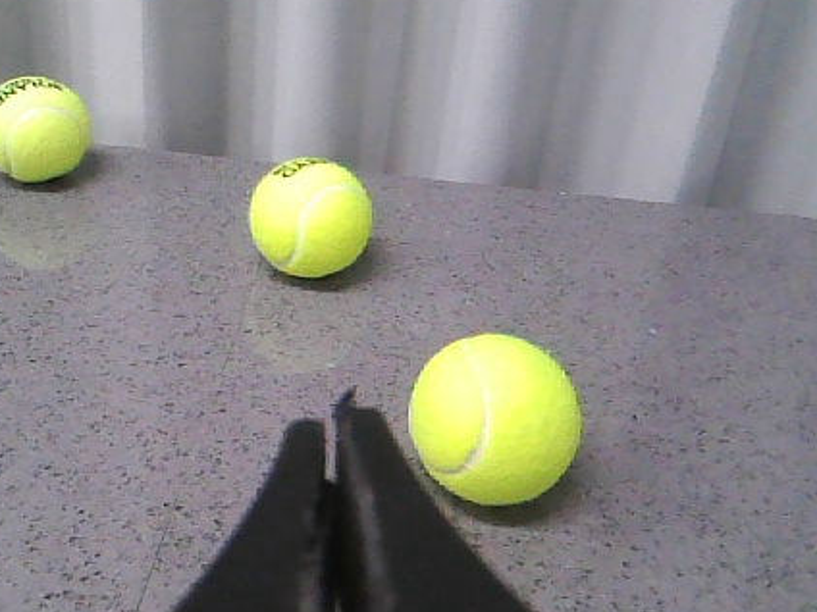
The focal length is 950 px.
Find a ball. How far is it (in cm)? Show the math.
Position in the image: (494, 416)
Opposite edges: (409, 418), (580, 418)
Size in the image = 580 - 409 = 171 px
Real size ≈ 6.6 cm
Distance = focal length · real size / size in the image = 950 · 6.6 / 171 = 36.7 cm
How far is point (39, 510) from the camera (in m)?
0.366
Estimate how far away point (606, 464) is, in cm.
40.9
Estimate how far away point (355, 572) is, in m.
0.087
